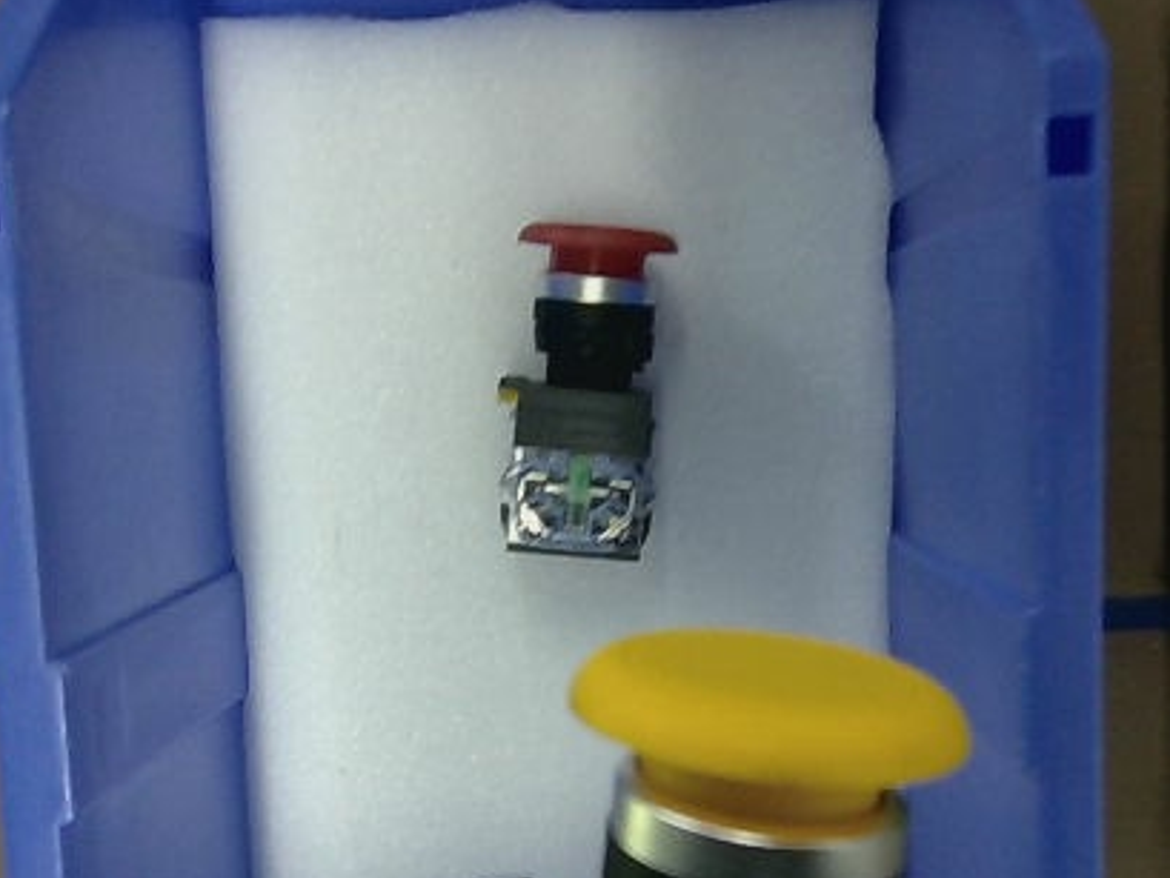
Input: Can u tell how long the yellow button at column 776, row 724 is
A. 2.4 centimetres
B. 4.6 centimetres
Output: B
